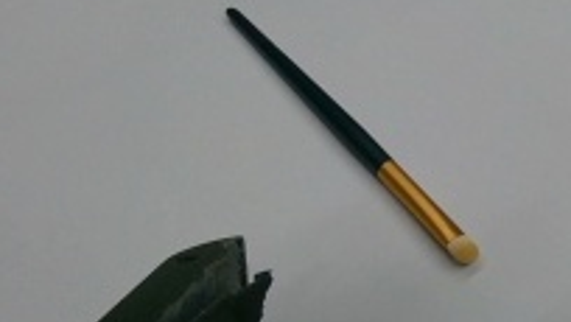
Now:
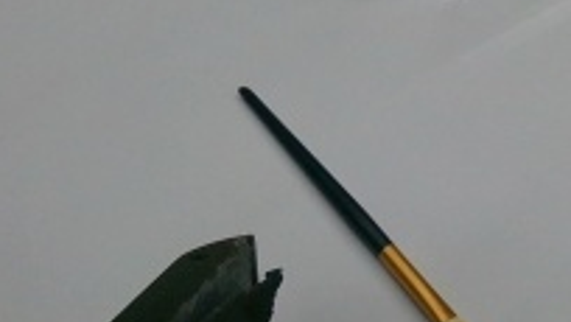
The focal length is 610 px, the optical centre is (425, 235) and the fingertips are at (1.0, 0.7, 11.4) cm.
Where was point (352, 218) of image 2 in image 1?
[350, 137]
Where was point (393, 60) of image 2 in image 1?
out of view
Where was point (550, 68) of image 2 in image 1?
out of view
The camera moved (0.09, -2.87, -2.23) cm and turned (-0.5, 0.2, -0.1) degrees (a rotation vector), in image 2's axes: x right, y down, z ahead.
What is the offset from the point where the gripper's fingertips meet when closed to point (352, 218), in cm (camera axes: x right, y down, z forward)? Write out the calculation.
In image 1: (350, 137)
Lens distortion: small
With the camera's turn undone = (350, 137) rotated by (0.5, -0.2, 0.1) degrees = (348, 131)
Parallax in y = 131 - 218 = -87 px
Pixels from centre = 131 - 235 = -104 px
Depth = (focal length * move down - pixels from centre * move ahead) / parallax = (610 * (-2.87) - (-104) * (-2.23)) / (-87) = (-1750.7 - 231.92) / (-87) = -1982.62 / (-87) = 22.8 cm
Right of the camera = (x - centre x) * depth / focal length = (352 - 425) * 22.8 / 610 = -2.7 cm
Down from the camera = (y - centre y) * depth / focal length = (218 - 235) * 22.8 / 610 = -0.6 cm
From the fingertips = (right, down, depth) - fingertips = (-2.7, -0.6, 22.8) - (1.0, 0.7, 11.4) = (-3.7, -1.3, 11.4) cm
Would the fingertips close on that exact spot? no
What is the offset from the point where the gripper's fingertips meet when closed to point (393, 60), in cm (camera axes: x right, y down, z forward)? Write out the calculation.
In image 1: out of view, so can't triangulate
Estimated depth ~ 29.4 cm
Right of the camera = (x - centre x) * depth / focal length = (393 - 425) * 29.4 / 610 = -1.5 cm
Down from the camera = (y - centre y) * depth / focal length = (60 - 235) * 29.4 / 610 = -8.4 cm
From the fingertips = (right, down, depth) - fingertips = (-1.5, -8.4, 29.4) - (1.0, 0.7, 11.4) = (-2.5, -9.1, 18.0) cm
Would the fingertips close on that exact spot? no
